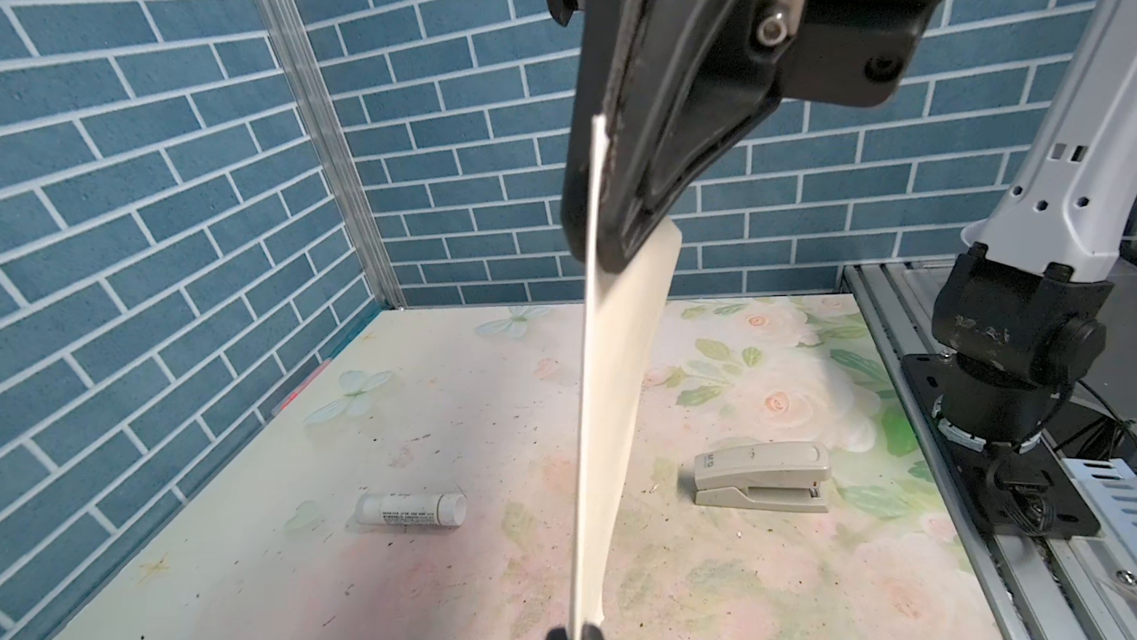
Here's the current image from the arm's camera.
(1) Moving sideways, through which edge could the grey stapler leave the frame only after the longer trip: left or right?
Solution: left
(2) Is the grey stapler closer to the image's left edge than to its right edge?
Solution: no
